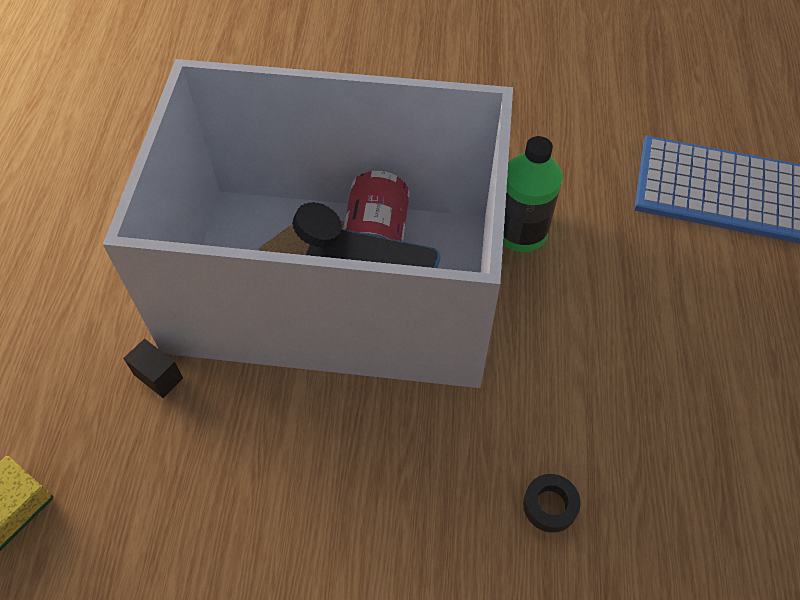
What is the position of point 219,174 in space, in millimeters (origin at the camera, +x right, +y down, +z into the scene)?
(-237, -165, 1049)

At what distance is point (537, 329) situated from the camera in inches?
38.10

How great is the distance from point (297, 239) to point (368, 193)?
0.12m

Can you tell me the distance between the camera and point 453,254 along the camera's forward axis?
3.357ft

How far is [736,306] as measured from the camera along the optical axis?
3.230 feet

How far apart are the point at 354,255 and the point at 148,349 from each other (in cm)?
25.7

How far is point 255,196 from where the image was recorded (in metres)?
1.07

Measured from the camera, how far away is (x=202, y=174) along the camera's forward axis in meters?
1.00

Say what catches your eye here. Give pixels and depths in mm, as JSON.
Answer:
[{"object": "block", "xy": [153, 368], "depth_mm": 893}]

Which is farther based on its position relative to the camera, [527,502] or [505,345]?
[505,345]

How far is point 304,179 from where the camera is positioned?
1036 mm

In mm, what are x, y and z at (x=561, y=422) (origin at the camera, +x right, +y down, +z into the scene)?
(182, 138, 903)

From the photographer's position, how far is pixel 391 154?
97.6 cm

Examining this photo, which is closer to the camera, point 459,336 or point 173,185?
point 459,336

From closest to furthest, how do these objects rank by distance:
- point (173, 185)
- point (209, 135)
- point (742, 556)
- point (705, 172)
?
1. point (742, 556)
2. point (173, 185)
3. point (209, 135)
4. point (705, 172)

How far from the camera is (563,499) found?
854 mm

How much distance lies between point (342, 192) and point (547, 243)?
10.84 inches

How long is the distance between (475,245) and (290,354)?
28.5 cm
